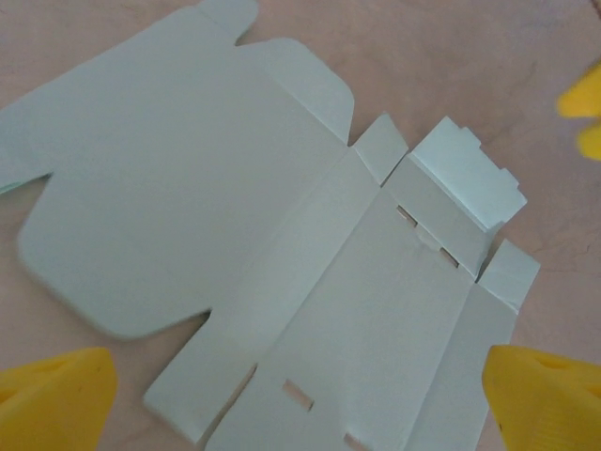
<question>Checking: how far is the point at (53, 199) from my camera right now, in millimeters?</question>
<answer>176</answer>
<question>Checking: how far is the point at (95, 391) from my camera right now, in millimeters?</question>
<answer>85</answer>
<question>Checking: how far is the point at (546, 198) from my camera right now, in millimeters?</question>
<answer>349</answer>
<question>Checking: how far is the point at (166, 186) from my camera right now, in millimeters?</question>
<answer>201</answer>
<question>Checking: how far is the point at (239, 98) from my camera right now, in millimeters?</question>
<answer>238</answer>
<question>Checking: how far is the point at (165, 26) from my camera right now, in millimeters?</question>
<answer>231</answer>
